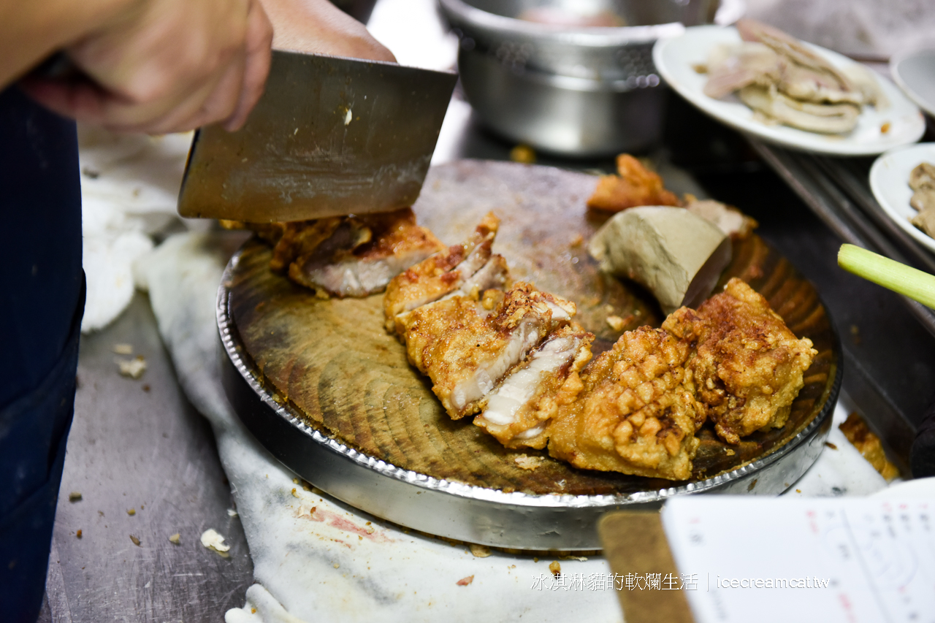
Query: Report the depth value at the fried meat piece on plate near (346, 249).
Result: around 740 mm
Query: Report the depth value at the round wooden plate near (401, 403).
Result: around 661 mm
Query: Report the depth value at the crispy fried pork near (608, 393).
Result: around 621 mm
Query: Report the depth value at the aluminum tray near (470, 499).
Result: around 603 mm
Query: Report the depth value at the cleaver near (321, 143).
Result: around 668 mm
Query: Report the depth value at the spot at (460, 516).
Result: around 614 mm
